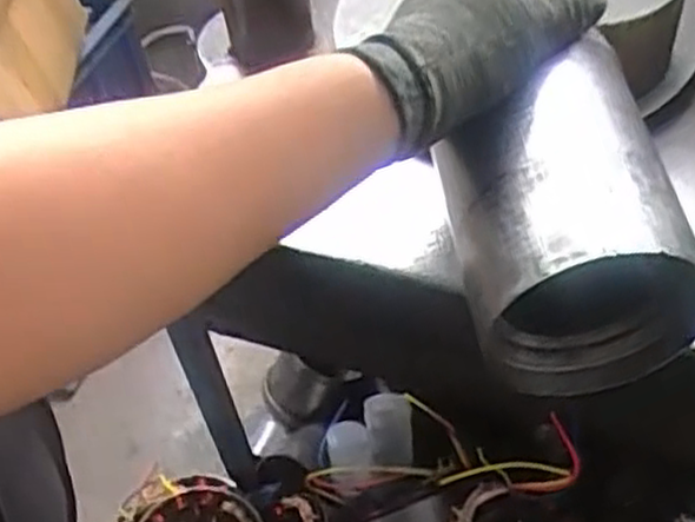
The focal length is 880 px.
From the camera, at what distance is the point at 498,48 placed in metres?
0.450

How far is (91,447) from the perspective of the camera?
96.8 cm

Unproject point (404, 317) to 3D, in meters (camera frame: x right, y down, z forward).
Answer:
(0.038, 0.038, 0.579)

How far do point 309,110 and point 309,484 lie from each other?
46.7 centimetres

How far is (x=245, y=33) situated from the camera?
2.433 feet

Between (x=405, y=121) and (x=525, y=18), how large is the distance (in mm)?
87

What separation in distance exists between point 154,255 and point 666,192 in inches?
9.50

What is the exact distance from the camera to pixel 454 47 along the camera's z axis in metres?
0.443

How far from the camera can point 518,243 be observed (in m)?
0.423

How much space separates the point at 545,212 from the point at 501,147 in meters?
0.051

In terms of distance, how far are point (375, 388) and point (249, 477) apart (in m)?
0.155

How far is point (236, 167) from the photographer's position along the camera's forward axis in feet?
1.314

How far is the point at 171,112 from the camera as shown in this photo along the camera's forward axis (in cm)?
39.7

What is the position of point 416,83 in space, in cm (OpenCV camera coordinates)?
(3.3, -8.4, 43.1)

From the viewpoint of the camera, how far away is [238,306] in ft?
2.016

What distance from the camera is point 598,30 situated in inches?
21.09

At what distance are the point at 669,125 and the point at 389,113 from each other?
26.3cm

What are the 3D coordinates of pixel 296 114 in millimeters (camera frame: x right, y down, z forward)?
(-23, -65, 411)

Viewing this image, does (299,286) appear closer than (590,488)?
Yes
